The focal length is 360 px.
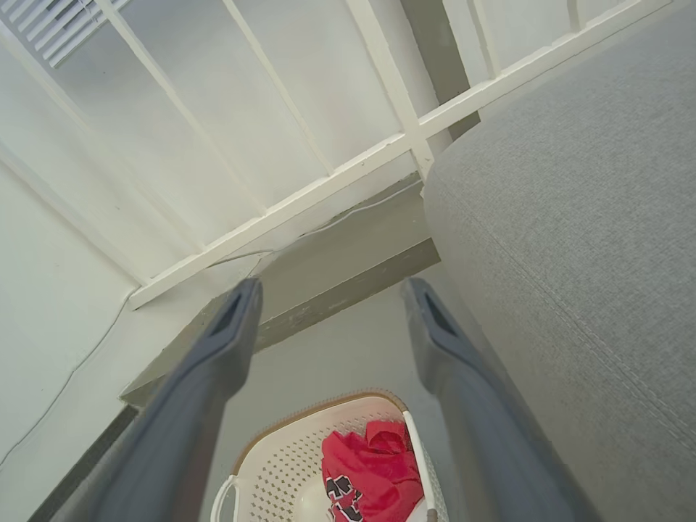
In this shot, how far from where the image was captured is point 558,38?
80.6 centimetres

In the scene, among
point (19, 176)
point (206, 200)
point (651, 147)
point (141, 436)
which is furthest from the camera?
point (206, 200)

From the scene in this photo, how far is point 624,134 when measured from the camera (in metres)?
0.310

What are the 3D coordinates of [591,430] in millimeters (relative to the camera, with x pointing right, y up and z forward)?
(158, -110, 238)

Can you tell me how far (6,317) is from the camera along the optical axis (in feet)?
2.439

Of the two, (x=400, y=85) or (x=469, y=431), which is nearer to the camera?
(x=469, y=431)

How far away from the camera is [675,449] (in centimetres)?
18.3

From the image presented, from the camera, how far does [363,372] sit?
71.2 centimetres

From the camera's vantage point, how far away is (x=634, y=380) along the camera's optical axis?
0.680ft

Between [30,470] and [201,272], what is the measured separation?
0.662 m

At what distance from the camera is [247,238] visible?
89.0cm

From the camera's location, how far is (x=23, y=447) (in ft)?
2.575

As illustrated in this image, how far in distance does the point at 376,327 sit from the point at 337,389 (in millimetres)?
156

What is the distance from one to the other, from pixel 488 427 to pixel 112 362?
3.650ft

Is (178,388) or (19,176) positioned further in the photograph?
(19,176)

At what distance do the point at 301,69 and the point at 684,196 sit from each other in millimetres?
894

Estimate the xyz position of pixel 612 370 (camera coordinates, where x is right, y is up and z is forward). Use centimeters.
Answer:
(15.8, -6.5, 22.1)

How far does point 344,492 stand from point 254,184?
857mm

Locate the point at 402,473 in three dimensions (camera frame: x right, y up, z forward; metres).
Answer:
(0.069, -0.271, 0.455)

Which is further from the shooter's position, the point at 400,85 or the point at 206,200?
the point at 206,200

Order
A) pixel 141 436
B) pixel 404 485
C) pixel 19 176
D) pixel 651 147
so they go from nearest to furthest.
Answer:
pixel 141 436 → pixel 651 147 → pixel 404 485 → pixel 19 176

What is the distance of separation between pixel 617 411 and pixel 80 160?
42.79 inches

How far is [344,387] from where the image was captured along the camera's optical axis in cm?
70.3
